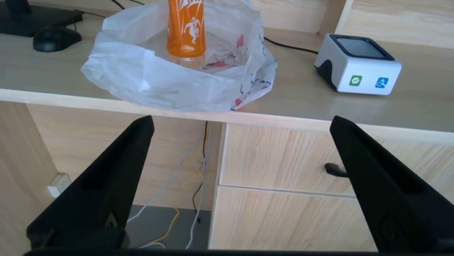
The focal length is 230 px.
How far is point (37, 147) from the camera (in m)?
0.919
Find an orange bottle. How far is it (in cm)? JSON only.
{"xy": [186, 45], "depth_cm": 38.3}
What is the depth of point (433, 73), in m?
0.459
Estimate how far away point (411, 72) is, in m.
0.458
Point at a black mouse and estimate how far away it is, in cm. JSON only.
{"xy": [54, 38], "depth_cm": 40.2}
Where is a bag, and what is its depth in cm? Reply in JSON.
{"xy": [128, 68], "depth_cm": 20.0}
